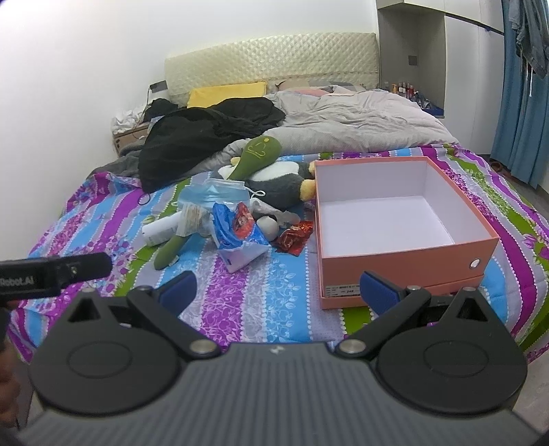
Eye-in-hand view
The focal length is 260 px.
(1) Determine the length of the green plush seen at (256, 154). (in cm) Reply in plain English.
Solution: Lengthwise, the green plush seen at (256, 154) comes in at around 13.9 centimetres.
(2) closer one? the empty orange box seen at (405, 264) / the green plush seen at (256, 154)
Reply in plain English.
Solution: Comparing the empty orange box seen at (405, 264) with the green plush seen at (256, 154), the nearer to the camera is the empty orange box.
